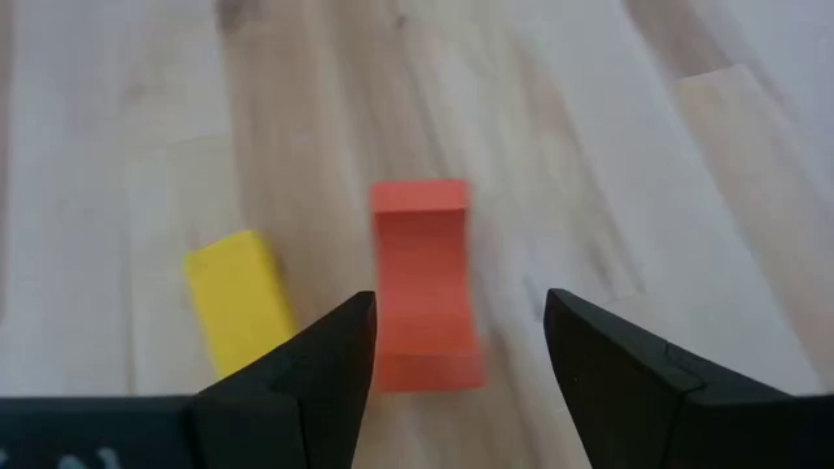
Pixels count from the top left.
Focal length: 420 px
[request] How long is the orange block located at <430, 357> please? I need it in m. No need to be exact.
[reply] 0.07 metres.
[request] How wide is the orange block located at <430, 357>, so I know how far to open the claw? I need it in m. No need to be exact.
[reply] 0.03 metres.
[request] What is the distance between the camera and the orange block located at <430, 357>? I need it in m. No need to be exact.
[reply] 0.13 metres.
